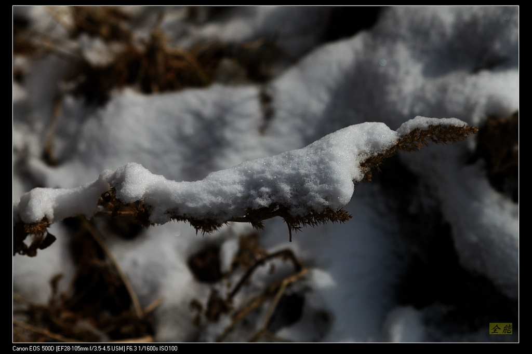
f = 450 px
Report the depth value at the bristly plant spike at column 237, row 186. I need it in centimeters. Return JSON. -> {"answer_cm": 17.0}
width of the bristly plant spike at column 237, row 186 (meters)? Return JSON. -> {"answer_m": 0.021}
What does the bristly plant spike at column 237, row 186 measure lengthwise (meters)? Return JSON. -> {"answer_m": 0.180}
